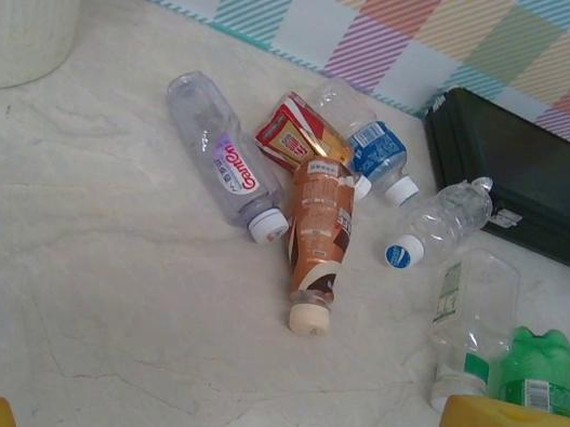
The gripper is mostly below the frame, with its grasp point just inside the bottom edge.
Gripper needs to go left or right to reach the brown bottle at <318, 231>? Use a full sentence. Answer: The side of the gripper that the brown bottle at <318, 231> is on is the right.
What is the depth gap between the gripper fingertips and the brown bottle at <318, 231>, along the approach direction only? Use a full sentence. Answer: The forward distance from the fingertips along the tool axis to the brown bottle at <318, 231> is 26.9 centimeters.
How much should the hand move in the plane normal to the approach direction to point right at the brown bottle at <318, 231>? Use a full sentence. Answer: In the gripper's frame, pointing the fingers straight at the brown bottle at <318, 231> calls for a shift of 8.1 centimeters to the right and 6.5 centimeters down.
